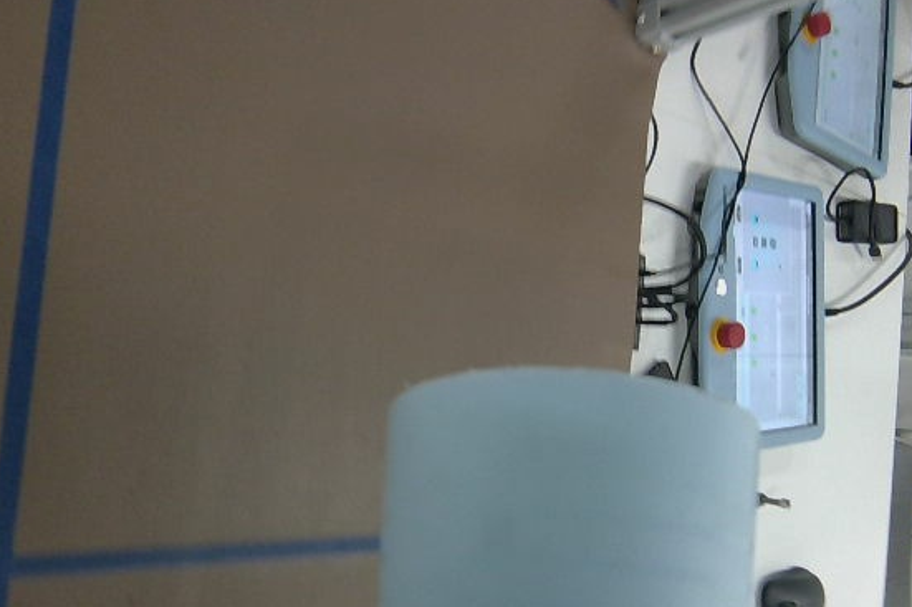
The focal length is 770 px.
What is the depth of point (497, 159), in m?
0.496
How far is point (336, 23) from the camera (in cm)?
42.5
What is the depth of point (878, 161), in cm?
97.8
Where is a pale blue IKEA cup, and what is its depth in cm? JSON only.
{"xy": [570, 508], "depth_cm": 10.3}
